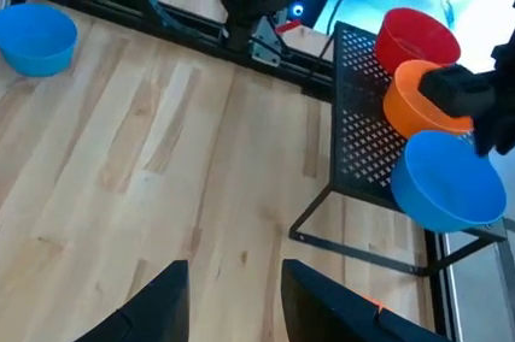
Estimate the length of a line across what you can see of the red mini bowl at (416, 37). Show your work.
Actual size ≈ 11.3 cm
Edges: (375, 44), (451, 32)
Size in the image = √((451 − 375)² + (44 − 32)²) = 77 px
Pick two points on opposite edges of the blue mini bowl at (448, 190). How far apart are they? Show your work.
Actual size ≈ 10.9 cm
Edges: (405, 148), (487, 223)
Size in the image = √((487 − 405)² + (223 − 148)²) = 111 px
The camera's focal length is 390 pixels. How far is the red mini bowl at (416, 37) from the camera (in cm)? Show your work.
Depth = focal length × actual size / size in the image = 390 × 11.3 / 77 = 57.2 cm
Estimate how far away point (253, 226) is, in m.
0.54
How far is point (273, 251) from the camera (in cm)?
52.8
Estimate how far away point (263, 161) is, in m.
0.60
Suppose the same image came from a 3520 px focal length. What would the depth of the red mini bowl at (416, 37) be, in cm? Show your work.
Depth = focal length × actual size / size in the image = 3520 × 11.3 / 77 = 516.6 cm
